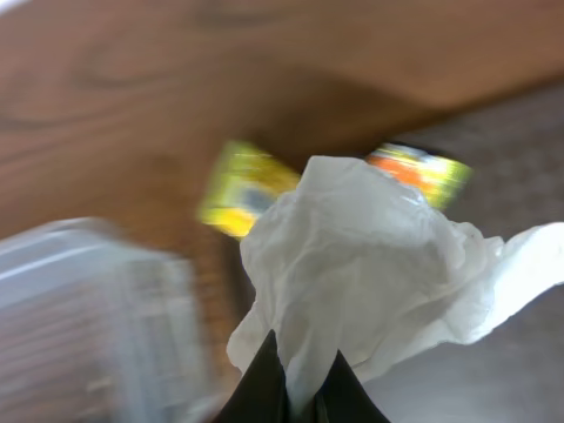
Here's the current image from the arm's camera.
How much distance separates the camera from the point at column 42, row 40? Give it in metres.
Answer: around 0.331 metres
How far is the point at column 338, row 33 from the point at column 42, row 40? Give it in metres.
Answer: around 0.250 metres
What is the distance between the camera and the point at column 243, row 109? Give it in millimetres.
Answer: around 283 millimetres
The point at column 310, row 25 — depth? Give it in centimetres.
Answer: around 28.3 centimetres
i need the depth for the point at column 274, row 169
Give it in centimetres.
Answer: around 23.3 centimetres
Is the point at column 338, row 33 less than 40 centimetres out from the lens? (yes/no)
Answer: yes
